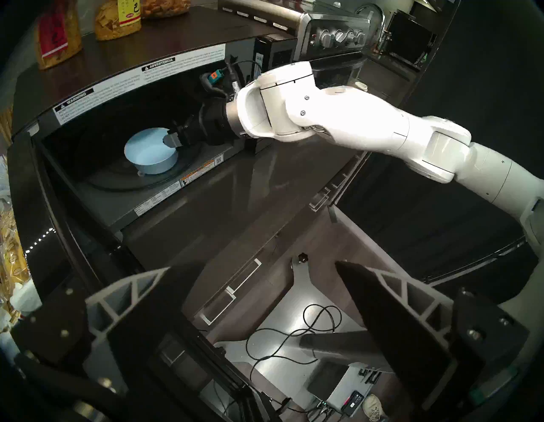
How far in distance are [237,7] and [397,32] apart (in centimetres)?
173.2

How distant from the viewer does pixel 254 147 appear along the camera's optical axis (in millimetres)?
566

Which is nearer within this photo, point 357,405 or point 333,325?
point 357,405

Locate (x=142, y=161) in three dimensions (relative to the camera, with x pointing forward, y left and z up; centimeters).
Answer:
(41.7, 27.4, 10.3)

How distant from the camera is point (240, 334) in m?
1.063

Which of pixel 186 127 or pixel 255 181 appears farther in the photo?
pixel 255 181

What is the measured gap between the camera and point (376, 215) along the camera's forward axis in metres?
1.317

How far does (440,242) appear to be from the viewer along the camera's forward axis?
1063 millimetres

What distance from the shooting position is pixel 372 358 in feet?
1.595

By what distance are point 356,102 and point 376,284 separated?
0.247 metres

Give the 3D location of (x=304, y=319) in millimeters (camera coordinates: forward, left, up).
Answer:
(1100, -187, -607)

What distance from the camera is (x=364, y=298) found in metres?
0.085

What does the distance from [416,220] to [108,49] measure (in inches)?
56.43

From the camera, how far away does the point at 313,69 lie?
0.464 m

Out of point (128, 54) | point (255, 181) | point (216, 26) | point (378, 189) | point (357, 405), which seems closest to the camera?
point (128, 54)

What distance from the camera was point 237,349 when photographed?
3.176ft

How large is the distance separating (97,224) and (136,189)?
133mm

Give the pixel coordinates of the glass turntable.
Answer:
[124,177]
